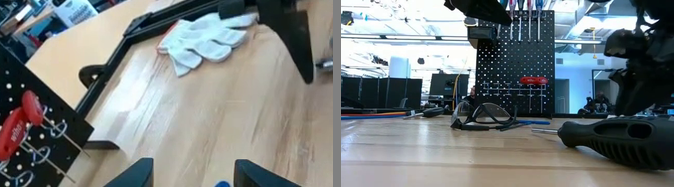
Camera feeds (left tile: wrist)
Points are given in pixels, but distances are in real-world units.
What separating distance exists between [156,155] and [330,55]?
23.9 cm

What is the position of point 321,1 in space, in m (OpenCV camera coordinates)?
(0.212, -0.125, 0.450)

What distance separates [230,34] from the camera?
0.501 meters

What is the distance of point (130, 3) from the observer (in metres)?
1.026

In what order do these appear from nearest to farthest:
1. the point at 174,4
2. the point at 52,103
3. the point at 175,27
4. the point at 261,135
the point at 261,135, the point at 52,103, the point at 175,27, the point at 174,4

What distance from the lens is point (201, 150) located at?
375mm

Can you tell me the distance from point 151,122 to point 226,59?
0.472 feet

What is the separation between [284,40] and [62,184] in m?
0.385

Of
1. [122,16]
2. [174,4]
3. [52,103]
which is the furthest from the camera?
[122,16]

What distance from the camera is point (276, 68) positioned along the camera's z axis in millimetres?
405

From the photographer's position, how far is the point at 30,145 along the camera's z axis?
1.363ft

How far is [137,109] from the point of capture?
0.525 meters

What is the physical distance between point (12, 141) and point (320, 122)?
0.329 m

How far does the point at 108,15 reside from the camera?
3.530ft

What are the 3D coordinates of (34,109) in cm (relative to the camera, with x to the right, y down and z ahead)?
(-15.5, 2.0, 37.5)

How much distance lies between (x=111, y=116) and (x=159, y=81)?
0.103m

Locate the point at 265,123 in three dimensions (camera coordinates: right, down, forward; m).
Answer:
(0.108, 0.033, 0.349)

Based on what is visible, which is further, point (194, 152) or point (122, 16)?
point (122, 16)

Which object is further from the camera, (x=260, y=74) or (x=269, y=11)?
(x=260, y=74)

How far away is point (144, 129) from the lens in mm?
473

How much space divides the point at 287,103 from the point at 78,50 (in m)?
0.774

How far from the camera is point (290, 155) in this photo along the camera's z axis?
30.3 cm

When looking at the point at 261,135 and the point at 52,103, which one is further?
the point at 52,103
